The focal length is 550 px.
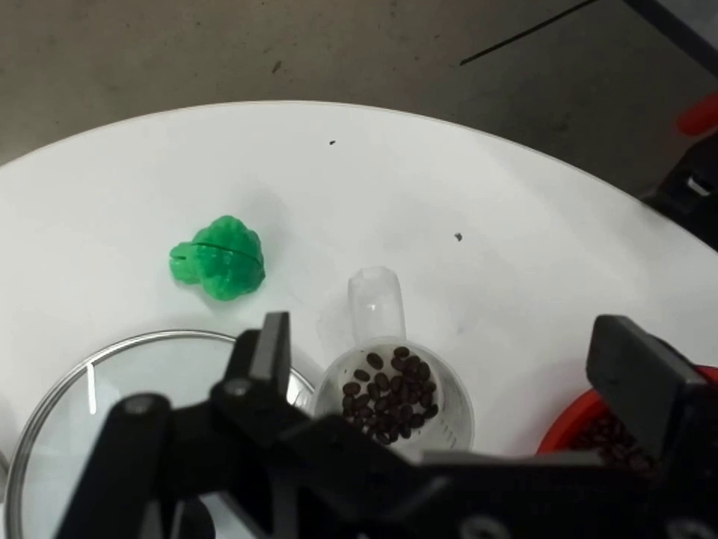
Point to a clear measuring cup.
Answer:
(377, 308)

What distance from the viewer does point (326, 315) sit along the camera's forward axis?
1.239ft

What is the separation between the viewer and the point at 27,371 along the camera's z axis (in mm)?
387

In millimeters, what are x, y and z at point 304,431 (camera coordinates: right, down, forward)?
(-10, 28, 95)

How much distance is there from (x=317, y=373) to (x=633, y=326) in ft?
0.826

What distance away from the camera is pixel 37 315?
389 mm

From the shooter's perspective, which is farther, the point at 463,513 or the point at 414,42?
the point at 414,42

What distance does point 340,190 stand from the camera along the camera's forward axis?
384 mm

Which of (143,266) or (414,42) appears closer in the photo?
(143,266)

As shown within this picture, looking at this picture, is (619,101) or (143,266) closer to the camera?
(143,266)

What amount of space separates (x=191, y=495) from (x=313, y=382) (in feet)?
0.865

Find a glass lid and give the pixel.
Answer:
(155, 360)

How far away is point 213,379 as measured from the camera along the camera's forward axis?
37.5cm

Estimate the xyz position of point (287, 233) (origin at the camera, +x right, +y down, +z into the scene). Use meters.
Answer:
(-0.050, -0.026, 0.384)

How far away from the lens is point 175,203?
0.390 metres

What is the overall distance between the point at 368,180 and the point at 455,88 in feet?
2.478

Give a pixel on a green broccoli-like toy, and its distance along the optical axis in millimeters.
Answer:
[227,259], 331 millimeters

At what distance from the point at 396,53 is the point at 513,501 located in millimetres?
1083

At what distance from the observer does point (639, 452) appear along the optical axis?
35.8cm

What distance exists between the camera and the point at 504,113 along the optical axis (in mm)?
1052
